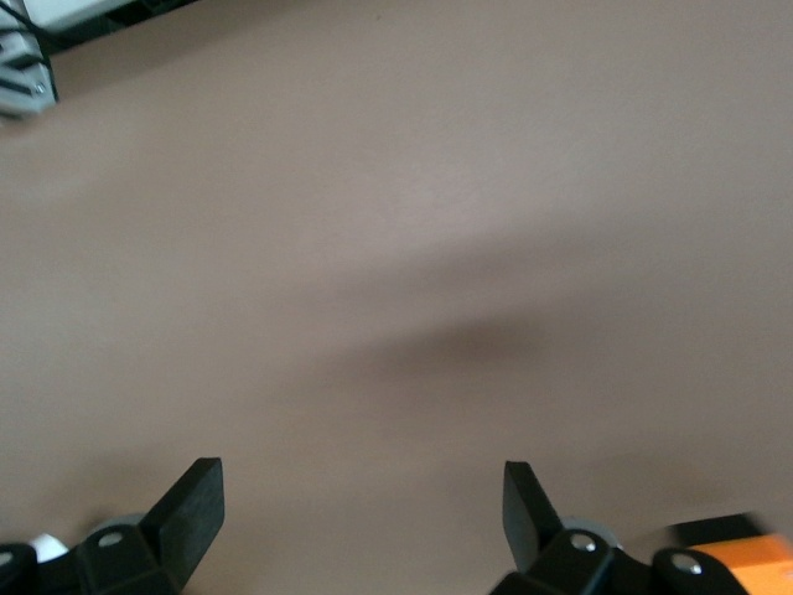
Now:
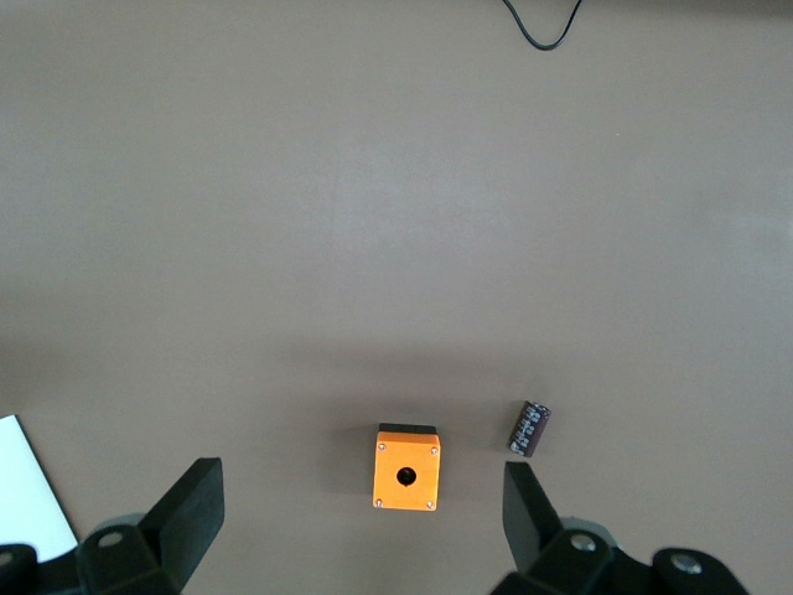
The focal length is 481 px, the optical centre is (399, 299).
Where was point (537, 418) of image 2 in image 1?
out of view
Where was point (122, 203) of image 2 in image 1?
[280, 357]
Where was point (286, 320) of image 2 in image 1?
[521, 432]
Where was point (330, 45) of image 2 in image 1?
[464, 69]
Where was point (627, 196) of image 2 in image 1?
out of view
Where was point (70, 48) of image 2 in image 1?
[164, 202]
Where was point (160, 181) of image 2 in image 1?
[314, 317]
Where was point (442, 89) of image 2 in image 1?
[640, 65]
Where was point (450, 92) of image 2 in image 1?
[652, 64]
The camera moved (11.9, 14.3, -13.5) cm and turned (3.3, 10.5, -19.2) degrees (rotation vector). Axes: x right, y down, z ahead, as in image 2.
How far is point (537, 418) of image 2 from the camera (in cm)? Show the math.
Same point in image 1: out of view, so can't triangulate
Depth ≈ 57.1 cm
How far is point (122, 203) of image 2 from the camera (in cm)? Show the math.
Same point in image 1: (280, 357)
Lens distortion: small
Corrected for the turn = (280, 357) rotated by (-3.3, -10.5, 19.2) degrees = (163, 329)
Parallax in y = 329 - 203 = 126 px
Pixels from centre = 329 - 299 = 30 px
Depth = (focal length × move down - pixels from centre × move ahead) / parallax = (481 × 14.3 - 30 × (-13.5)) / 126 = (6878.3 - (-405)) / 126 = 7283.3 / 126 = 57.8 cm
